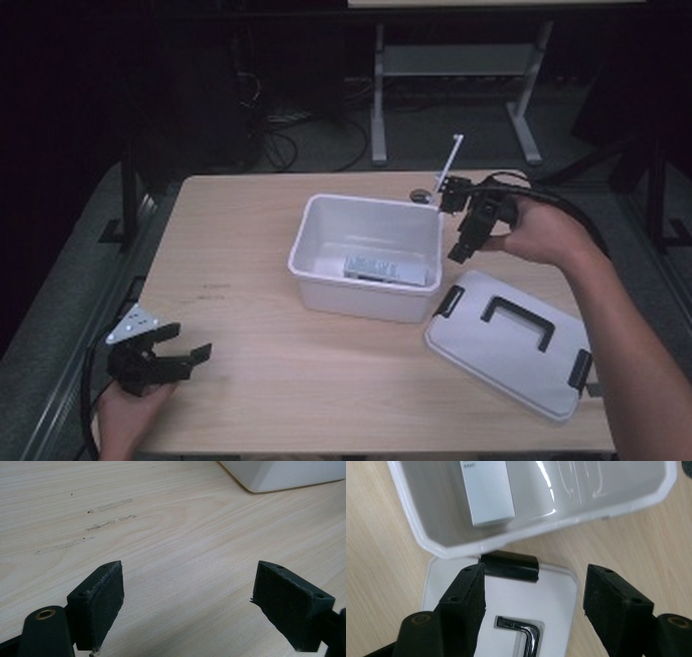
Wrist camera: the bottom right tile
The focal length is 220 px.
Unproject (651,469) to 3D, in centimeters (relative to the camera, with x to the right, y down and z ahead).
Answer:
(9.8, -6.6, 16.5)

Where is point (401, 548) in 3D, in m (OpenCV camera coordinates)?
(-0.137, -0.013, 0.251)

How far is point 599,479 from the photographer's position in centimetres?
26.2

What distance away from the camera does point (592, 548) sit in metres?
0.28

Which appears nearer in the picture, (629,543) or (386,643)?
(386,643)

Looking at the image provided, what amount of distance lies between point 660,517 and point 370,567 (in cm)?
36.7

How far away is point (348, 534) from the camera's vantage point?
9.54 inches

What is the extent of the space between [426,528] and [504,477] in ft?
0.25

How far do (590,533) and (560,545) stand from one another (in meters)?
0.04

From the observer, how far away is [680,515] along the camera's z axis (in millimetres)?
294

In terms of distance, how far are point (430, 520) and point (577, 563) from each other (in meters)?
0.20

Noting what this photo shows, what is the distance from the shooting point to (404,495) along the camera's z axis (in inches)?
4.55

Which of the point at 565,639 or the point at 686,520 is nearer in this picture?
the point at 565,639

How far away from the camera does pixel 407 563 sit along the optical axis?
0.834 ft

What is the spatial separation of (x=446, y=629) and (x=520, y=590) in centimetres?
17.9

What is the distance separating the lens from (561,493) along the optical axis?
0.27m

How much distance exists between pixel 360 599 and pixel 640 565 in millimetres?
354

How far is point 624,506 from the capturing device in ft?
0.49

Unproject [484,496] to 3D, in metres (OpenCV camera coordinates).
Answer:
(-0.027, -0.048, 0.170)

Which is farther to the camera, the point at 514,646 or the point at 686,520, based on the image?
the point at 686,520

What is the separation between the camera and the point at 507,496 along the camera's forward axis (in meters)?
0.17
